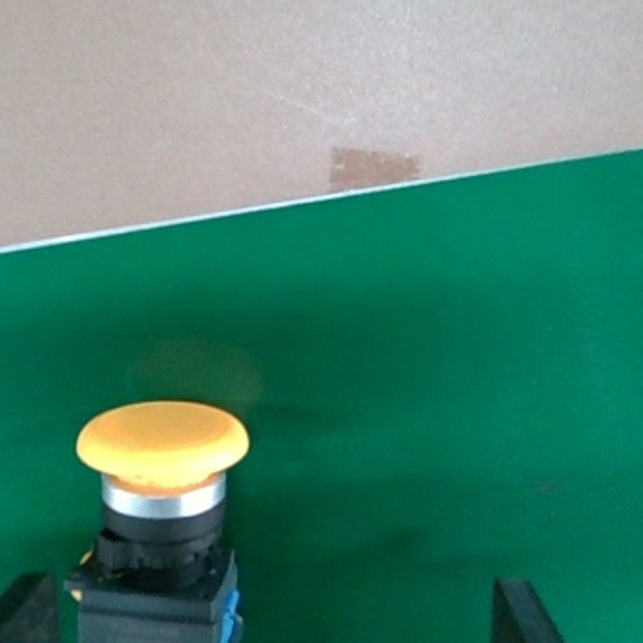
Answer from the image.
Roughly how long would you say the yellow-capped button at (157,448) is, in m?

0.038 m

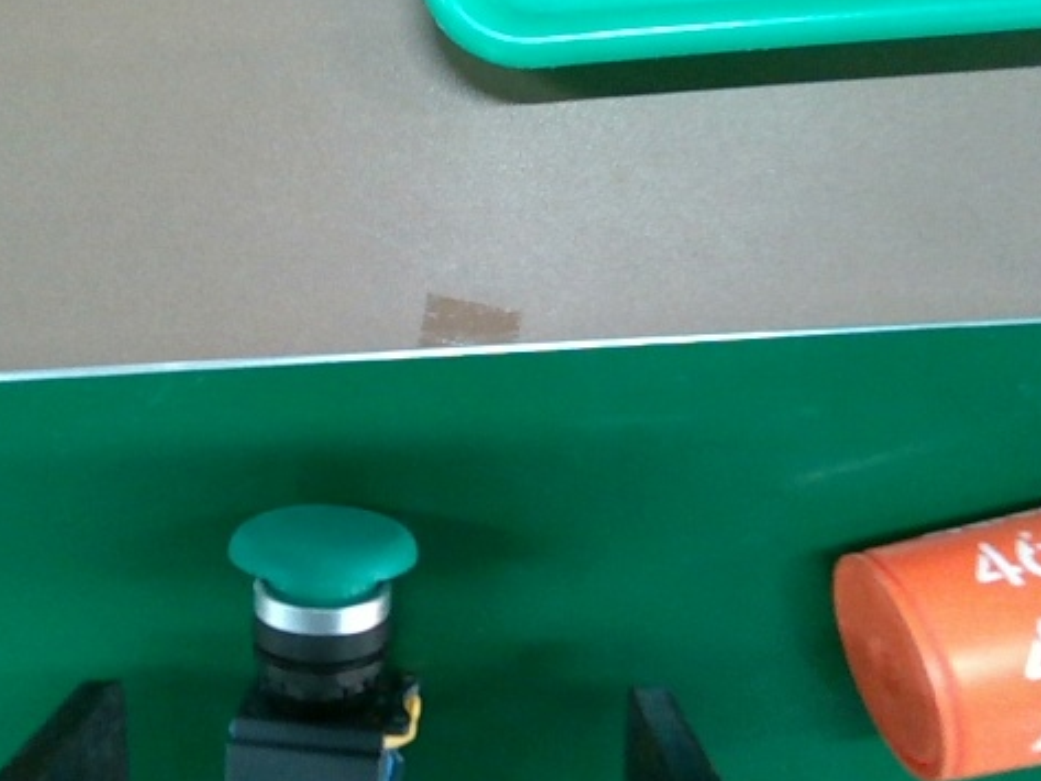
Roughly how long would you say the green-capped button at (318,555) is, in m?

0.040 m

